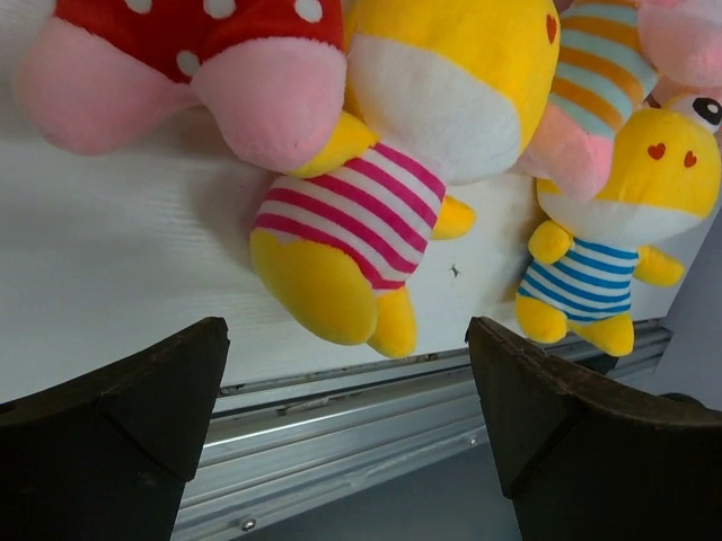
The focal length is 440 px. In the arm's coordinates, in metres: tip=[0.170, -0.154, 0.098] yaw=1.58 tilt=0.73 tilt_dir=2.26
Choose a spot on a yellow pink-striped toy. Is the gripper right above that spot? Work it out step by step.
Yellow pink-striped toy: at (361, 214)
Going straight down, the gripper lands at: (296, 284)
Error right in the picture ≈ 0.028 m
Error up in the picture ≈ 0.024 m
Picture right, in the arm's axes = (cos(yaw), sin(yaw)) = (cos(1.58), sin(1.58)) = (-0.009, 1.000)
Picture up, in the arm's axes = (-sin(yaw), cos(yaw)) = (-1.000, -0.009)
Move = error right · picture right + error up · picture up = 0.028 · (-0.009, 1.000) + 0.024 · (-1.000, -0.009) = (-0.024, 0.028) m
Target = tip + move = (0.170, -0.154) + (-0.024, 0.028) = (0.146, -0.126) m
Distance to move = √((-0.024)² + 0.028²) = 0.037 m
Lined up (within 0.02 m)? 0.037 ≥ 0.02, so no
